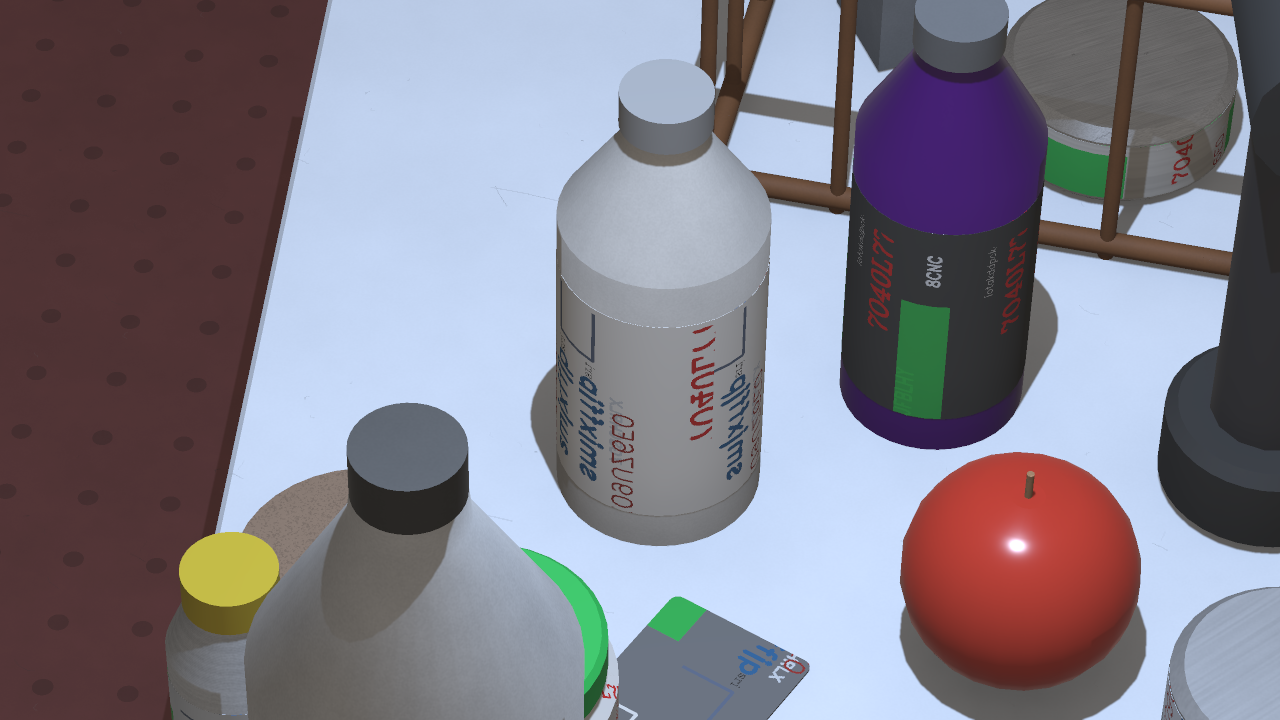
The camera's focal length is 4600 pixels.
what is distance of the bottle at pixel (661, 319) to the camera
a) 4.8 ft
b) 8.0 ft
a
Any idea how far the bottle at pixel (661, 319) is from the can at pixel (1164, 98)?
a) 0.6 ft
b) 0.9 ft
b
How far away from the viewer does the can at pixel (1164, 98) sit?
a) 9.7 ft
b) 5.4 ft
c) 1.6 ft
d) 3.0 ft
b
